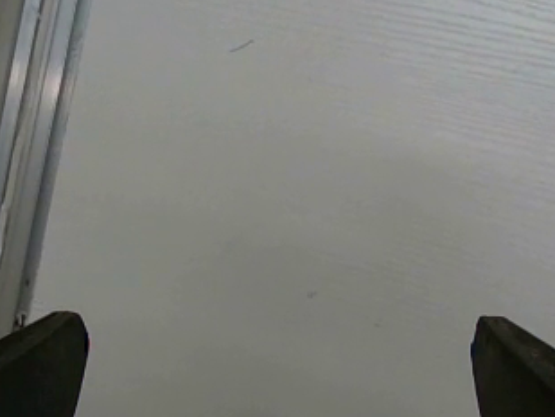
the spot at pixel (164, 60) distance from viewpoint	38.4cm.
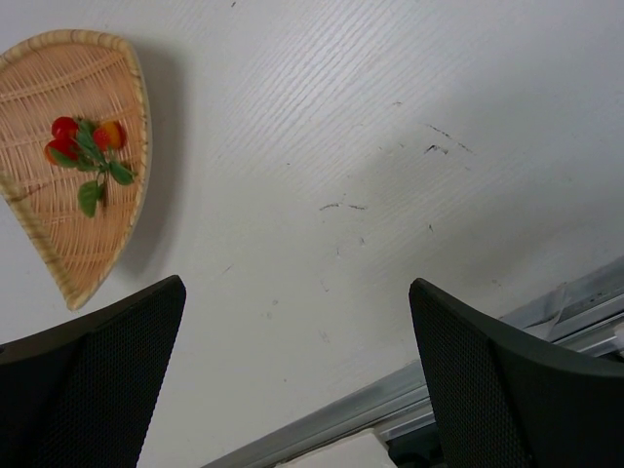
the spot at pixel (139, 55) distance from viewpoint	30.5cm.
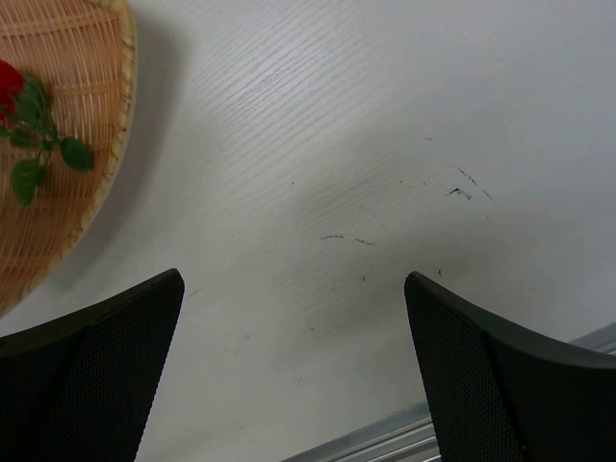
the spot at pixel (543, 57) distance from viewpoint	21.5cm.
